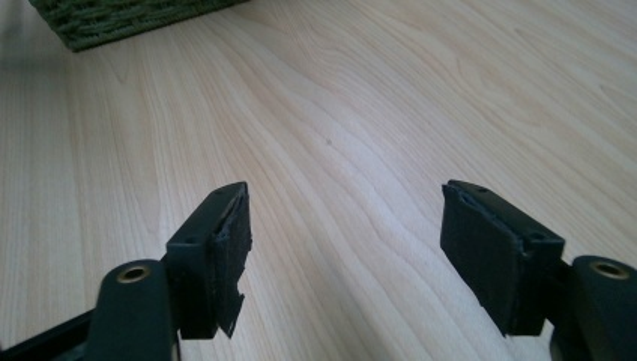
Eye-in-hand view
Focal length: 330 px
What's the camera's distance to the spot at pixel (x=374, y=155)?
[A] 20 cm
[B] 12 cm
[A] 20 cm
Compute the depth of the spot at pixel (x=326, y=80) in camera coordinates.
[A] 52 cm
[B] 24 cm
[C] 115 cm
[B] 24 cm
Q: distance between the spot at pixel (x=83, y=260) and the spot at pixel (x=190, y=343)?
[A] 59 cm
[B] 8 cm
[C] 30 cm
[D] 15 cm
[B] 8 cm
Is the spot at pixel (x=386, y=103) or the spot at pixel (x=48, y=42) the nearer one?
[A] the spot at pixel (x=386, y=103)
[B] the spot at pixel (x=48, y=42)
[A] the spot at pixel (x=386, y=103)
